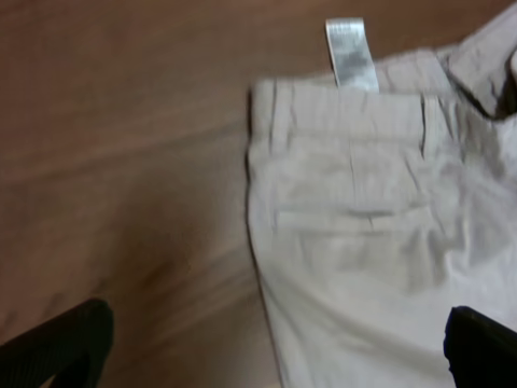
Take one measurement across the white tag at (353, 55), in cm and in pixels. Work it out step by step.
Real size ~ 3.5 cm
Edge pixels: (331, 60), (368, 52)
Size in pixels = sqrt((368 - 331)**2 + (60 - 52)**2) = 38 px
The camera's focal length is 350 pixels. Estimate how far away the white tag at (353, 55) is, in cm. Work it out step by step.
Depth = focal length * real size / size in pixels = 350 * 3.5 / 38 = 32.2 cm
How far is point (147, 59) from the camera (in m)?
0.280
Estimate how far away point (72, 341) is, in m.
0.077
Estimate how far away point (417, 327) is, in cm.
30.4
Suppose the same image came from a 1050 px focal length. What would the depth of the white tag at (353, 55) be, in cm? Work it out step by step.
Depth = focal length * real size / size in pixels = 1050 * 3.5 / 38 = 96.7 cm
